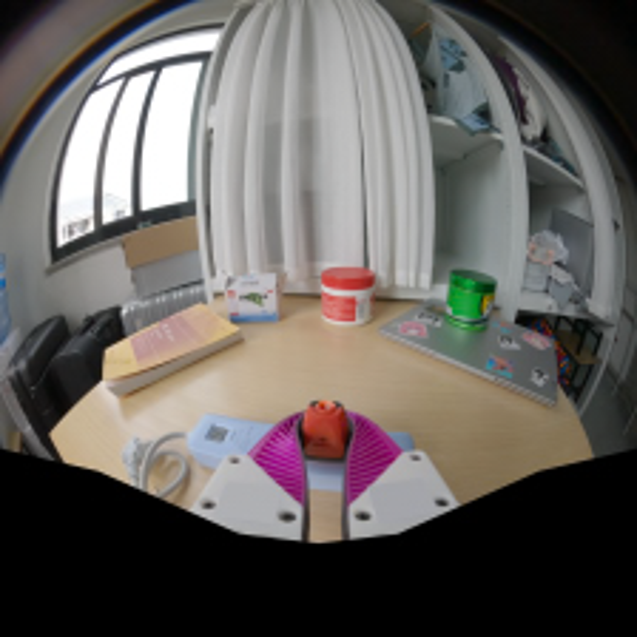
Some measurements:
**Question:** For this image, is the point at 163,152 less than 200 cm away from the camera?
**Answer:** yep

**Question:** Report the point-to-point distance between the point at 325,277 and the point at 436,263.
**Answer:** Just about 51.9 cm.

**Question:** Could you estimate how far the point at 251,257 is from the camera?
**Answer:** I'd say 50.0 cm.

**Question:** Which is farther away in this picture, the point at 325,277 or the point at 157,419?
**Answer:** Farther: the point at 325,277

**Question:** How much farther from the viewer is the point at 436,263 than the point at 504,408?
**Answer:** By about 53.8 cm.

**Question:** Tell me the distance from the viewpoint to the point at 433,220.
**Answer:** I'd say 42.5 cm.

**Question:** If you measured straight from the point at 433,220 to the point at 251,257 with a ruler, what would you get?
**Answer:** About 38.0 cm apart.

